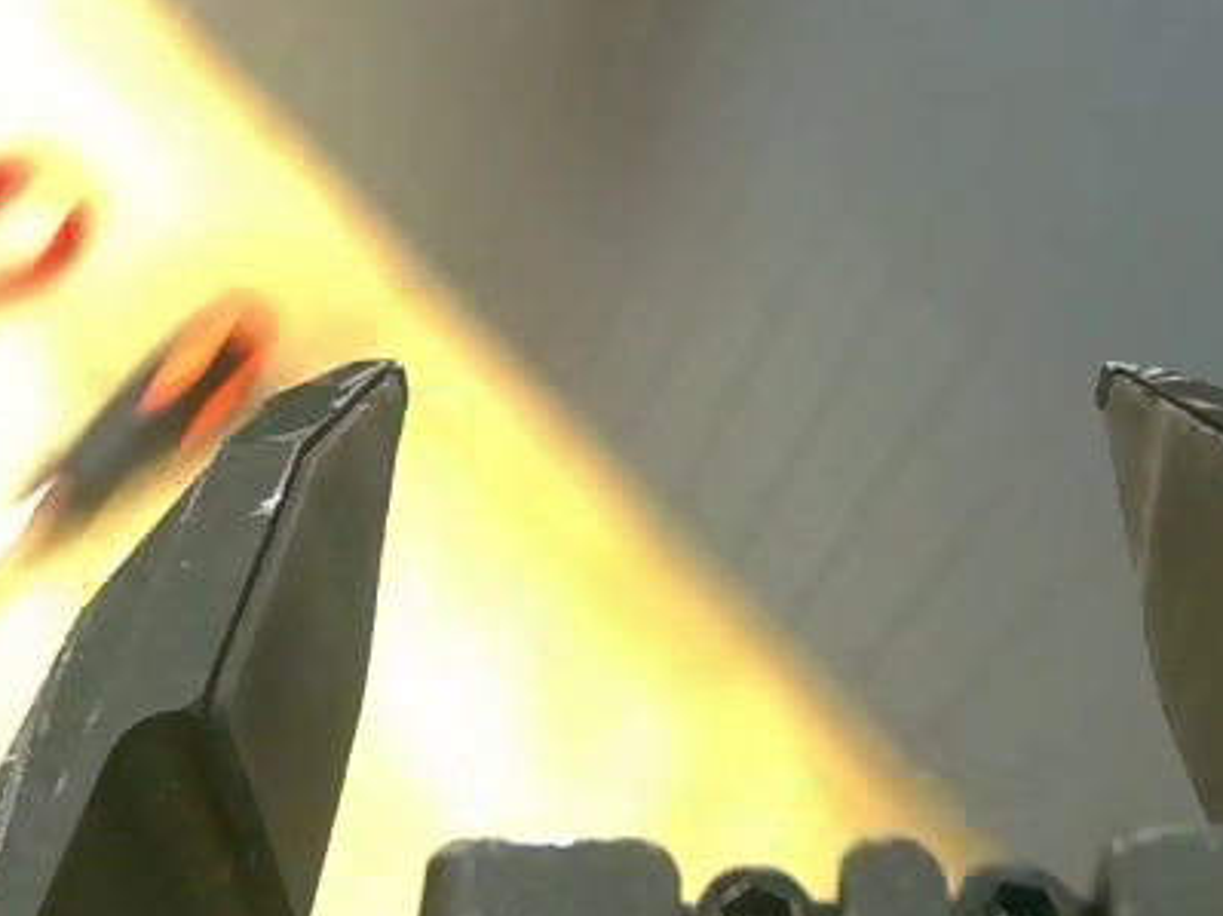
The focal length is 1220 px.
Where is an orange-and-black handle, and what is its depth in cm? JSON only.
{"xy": [191, 390], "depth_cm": 35.2}
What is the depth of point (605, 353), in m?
0.374
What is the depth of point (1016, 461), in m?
0.284
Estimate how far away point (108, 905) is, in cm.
7.1
